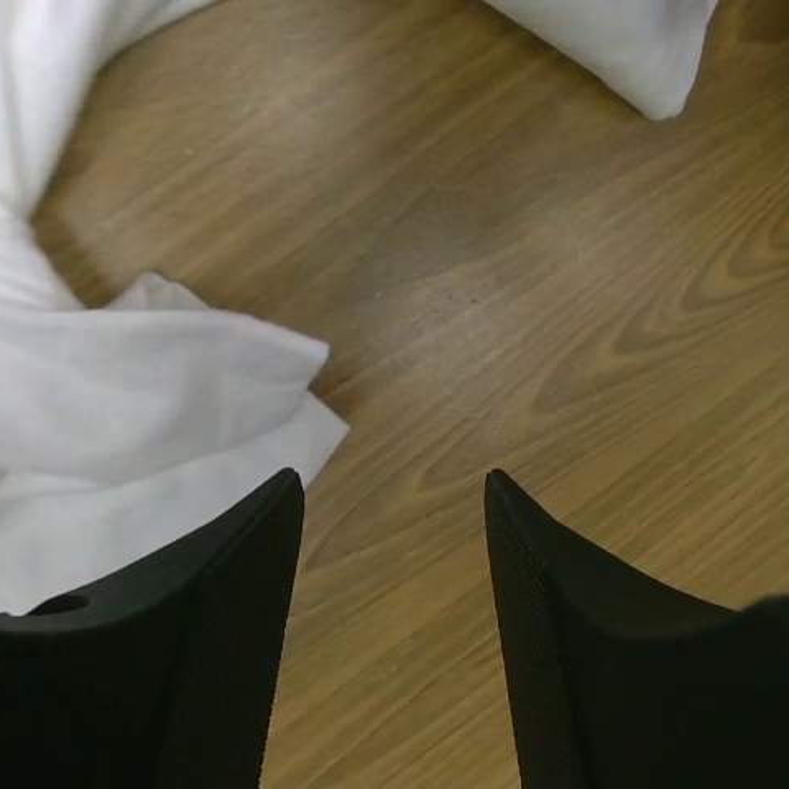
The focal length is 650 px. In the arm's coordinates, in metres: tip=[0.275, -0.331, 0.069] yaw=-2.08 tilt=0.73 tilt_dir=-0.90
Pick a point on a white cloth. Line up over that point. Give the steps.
White cloth: pixel (63, 436)
Where the gripper would land: (345, 433)
Gap right in the image ≈ -0.070 m
Gap up in the image ≈ 0.012 m
Image right, in the arm's axes = (cos(yaw), sin(yaw)) = (cos(-2.08), sin(-2.08)) = (-0.487, -0.873)
Image up, in the arm's axes = (-sin(yaw), cos(yaw)) = (0.873, -0.487)
Move = gap right × image right + gap up × image up = -0.070 × (-0.487, -0.873) + 0.012 × (0.873, -0.487) = (0.045, 0.055) m
Target = tip + move = (0.275, -0.331) + (0.045, 0.055) = (0.320, -0.276) m
Distance to move = √(0.045² + 0.055²) = 0.071 m
Lined up before the move (within 0.02 m)? 0.071 ≥ 0.02, so no
